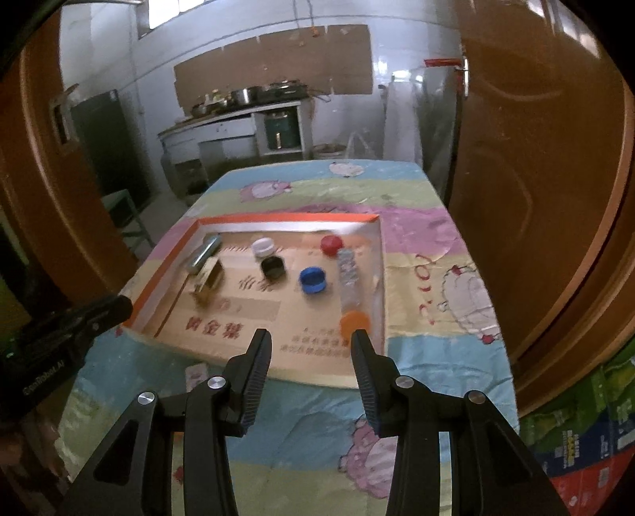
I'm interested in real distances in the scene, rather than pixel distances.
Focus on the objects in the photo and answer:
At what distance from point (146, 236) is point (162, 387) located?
65.86 inches

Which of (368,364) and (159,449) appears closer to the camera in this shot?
(159,449)

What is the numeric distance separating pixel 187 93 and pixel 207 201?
7.012 ft

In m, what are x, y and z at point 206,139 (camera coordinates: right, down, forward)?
(-0.804, -1.000, 1.533)

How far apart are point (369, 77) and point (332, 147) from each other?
2.311 feet

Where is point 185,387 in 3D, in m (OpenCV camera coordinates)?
(-0.131, 0.119, 0.207)

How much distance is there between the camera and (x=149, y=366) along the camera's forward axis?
224 mm

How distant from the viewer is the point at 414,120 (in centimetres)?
110.0

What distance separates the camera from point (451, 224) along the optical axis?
355 mm

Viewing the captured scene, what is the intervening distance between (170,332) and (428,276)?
32.5 cm

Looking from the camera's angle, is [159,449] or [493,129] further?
[493,129]

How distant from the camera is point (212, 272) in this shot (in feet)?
0.97

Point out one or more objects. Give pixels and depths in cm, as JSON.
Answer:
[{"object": "bottle", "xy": [349, 278], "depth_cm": 26.0}]

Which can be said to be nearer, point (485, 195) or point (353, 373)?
point (353, 373)

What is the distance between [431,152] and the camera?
1.35 meters

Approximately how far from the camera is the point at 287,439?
0.554ft

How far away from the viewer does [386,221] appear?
374 mm

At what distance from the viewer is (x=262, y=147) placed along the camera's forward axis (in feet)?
5.30
